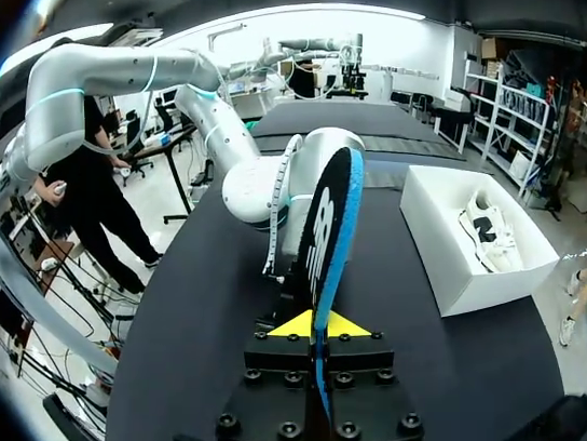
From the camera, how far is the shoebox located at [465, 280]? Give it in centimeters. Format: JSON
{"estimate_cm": 27.5}
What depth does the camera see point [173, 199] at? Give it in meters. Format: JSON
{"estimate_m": 2.453}
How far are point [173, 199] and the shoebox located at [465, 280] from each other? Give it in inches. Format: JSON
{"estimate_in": 110.3}
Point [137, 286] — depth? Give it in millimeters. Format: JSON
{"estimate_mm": 1278}
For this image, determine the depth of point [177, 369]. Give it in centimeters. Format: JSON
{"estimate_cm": 32.0}
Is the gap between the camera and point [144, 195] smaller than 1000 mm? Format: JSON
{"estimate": false}
